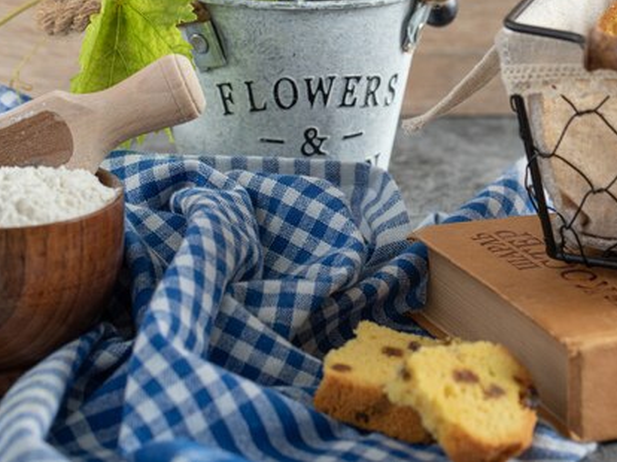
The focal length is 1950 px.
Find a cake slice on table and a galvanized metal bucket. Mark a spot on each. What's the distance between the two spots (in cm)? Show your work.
Cake slice on table: at (370, 380), depth ~ 76.5 cm
Galvanized metal bucket: at (301, 75), depth ~ 97.6 cm
Difference in the image plane ~ 13.3 cm
Depth difference = 97.6 - 76.5 = 21.1 cm
Straight-line distance = sqrt(difference in the image plane**2 + depth difference**2) = sqrt(13.3**2 + 21.1**2) = 24.9 cm
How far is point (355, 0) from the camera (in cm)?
95.8
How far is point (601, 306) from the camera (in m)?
0.785
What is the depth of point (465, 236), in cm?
87.2
